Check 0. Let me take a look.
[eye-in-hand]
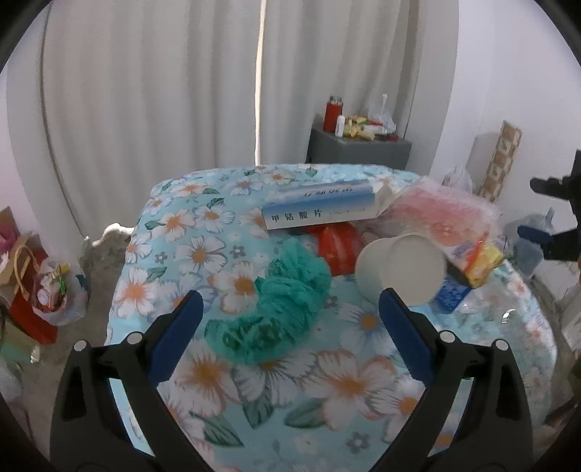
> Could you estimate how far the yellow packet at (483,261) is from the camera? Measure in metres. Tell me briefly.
I'd say 0.143 m.
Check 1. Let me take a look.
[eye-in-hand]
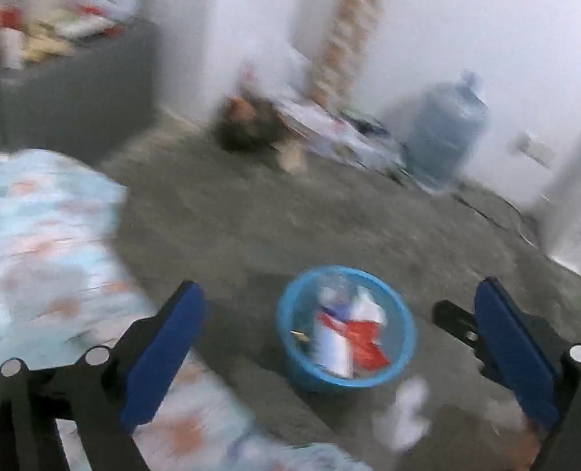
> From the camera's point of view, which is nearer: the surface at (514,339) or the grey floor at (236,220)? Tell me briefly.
The surface at (514,339) is nearer.
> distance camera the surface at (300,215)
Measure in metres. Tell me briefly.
Somewhere near 1.083 m.
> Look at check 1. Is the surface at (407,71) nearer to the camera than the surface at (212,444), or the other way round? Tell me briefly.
The surface at (212,444) is closer.
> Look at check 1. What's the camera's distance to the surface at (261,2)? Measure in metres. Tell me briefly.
The surface at (261,2) sits about 1.105 m away.
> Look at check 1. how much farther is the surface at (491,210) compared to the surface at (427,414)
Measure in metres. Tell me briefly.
Roughly 0.586 m.
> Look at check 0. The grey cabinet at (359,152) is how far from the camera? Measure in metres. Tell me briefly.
The grey cabinet at (359,152) sits about 0.951 m away.
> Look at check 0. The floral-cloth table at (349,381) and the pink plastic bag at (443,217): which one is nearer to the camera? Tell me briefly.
It looks like the floral-cloth table is nearer.
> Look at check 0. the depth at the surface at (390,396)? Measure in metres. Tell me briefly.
Approximately 0.128 m.
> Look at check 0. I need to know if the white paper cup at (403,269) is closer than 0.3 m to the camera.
Yes.
